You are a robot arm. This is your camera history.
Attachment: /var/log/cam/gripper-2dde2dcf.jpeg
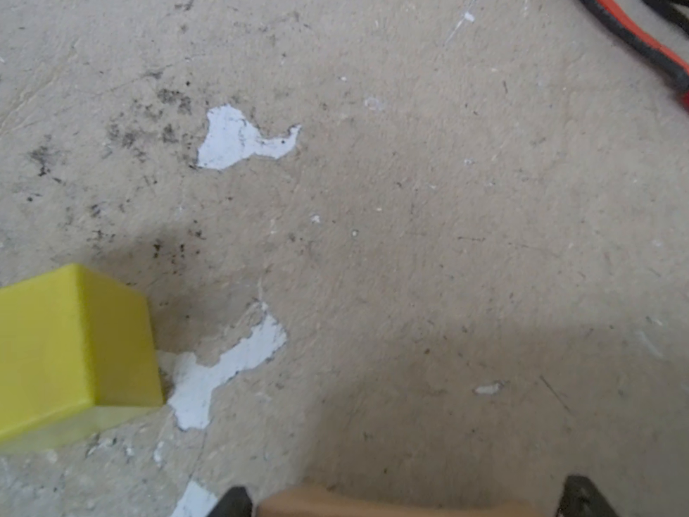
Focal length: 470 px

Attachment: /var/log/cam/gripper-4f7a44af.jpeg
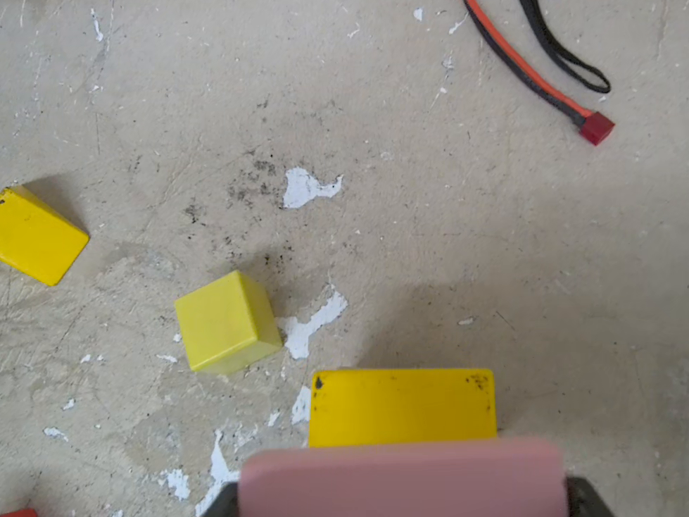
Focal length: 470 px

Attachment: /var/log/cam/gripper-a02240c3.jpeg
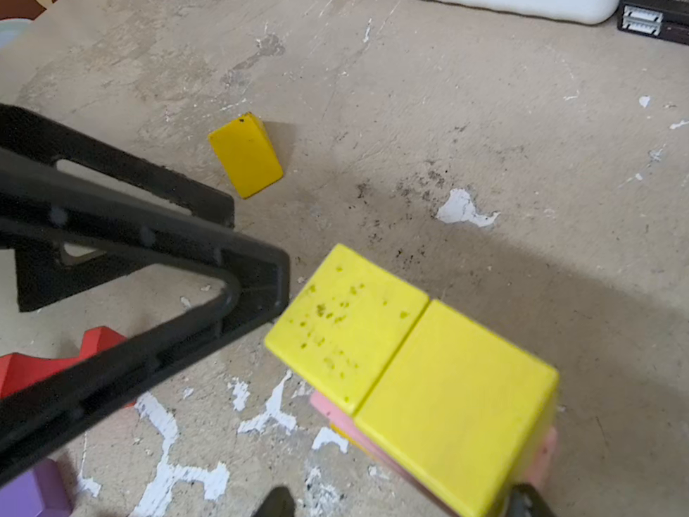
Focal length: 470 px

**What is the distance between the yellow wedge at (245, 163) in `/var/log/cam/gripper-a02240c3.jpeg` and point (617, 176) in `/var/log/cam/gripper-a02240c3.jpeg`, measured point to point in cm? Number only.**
20.7

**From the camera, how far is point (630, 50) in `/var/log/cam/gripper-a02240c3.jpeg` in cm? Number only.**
25.0

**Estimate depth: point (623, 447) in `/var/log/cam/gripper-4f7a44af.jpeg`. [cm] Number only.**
18.1

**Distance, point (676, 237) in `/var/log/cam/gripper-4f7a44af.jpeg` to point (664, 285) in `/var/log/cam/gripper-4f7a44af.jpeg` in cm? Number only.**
2.2

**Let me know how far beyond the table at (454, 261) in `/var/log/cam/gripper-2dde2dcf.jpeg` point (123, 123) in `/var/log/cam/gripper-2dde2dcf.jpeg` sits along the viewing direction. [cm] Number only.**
2.6

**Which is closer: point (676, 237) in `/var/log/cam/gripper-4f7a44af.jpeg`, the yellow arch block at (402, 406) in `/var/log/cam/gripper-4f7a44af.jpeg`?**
yellow arch block at (402, 406) in `/var/log/cam/gripper-4f7a44af.jpeg`

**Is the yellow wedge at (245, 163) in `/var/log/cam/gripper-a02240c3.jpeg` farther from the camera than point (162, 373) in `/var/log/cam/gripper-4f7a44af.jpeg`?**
Yes

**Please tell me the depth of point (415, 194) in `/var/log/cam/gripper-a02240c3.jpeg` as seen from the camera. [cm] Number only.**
25.4

